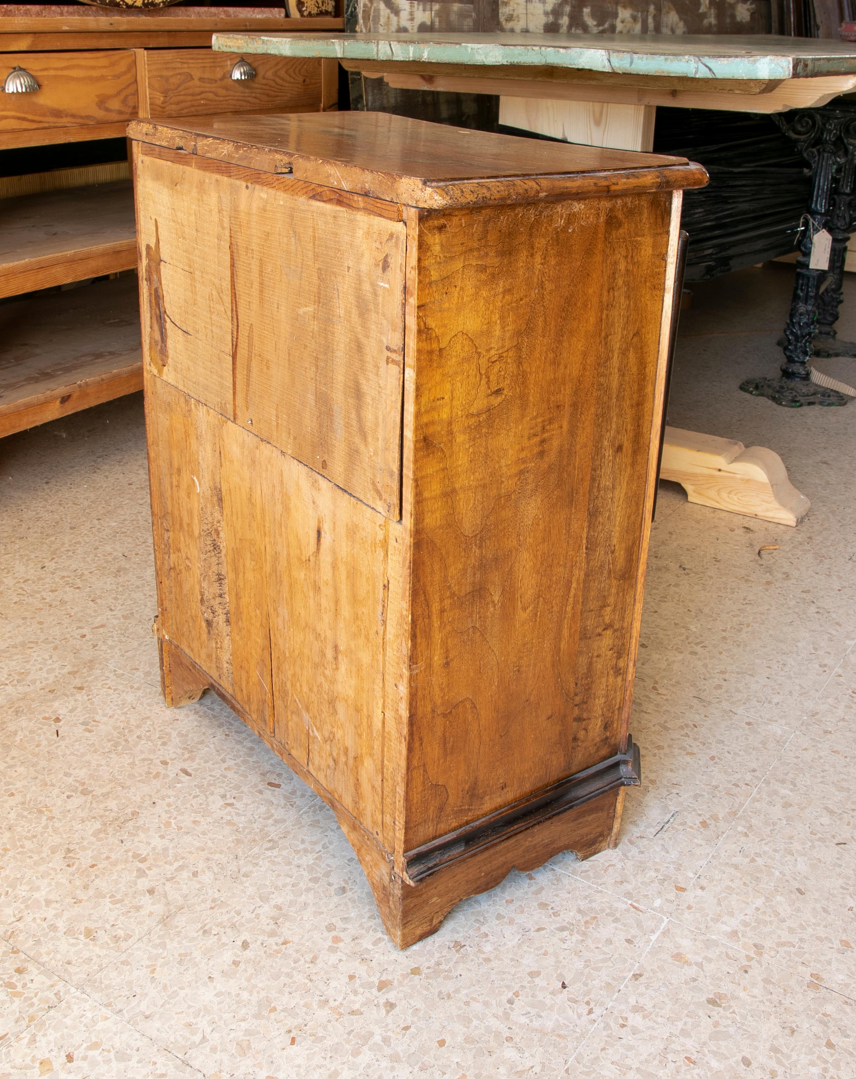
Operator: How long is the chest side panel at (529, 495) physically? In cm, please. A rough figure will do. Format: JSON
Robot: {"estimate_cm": 60}
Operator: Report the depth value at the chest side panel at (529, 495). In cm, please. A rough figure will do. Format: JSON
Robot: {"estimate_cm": 159}
